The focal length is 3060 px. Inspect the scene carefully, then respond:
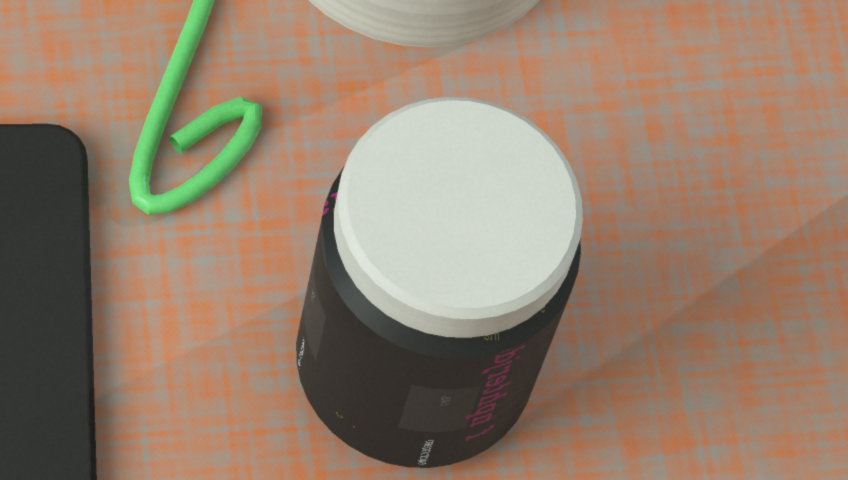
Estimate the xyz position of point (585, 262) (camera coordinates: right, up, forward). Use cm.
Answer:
(4.5, -0.6, 84.3)

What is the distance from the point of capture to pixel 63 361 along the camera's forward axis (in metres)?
0.803

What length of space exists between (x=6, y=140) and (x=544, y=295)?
17.7 centimetres

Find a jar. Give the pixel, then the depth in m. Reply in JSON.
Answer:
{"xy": [438, 281], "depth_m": 0.725}

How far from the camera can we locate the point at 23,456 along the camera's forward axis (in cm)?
79.1

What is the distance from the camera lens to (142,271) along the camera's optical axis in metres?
0.826

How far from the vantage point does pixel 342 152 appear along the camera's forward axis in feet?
2.785

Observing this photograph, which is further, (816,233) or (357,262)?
(816,233)

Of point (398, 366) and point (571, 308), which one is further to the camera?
point (571, 308)

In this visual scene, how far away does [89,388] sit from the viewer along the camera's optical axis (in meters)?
0.801

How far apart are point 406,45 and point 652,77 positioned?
0.232 ft

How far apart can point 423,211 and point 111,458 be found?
0.125m

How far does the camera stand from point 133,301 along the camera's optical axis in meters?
0.822

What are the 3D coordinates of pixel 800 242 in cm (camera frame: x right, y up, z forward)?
(10.5, -0.1, 85.4)

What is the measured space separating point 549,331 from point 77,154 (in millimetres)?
152

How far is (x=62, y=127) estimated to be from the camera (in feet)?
2.736

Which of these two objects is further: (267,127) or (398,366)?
(267,127)

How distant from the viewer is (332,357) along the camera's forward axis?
30.38 inches
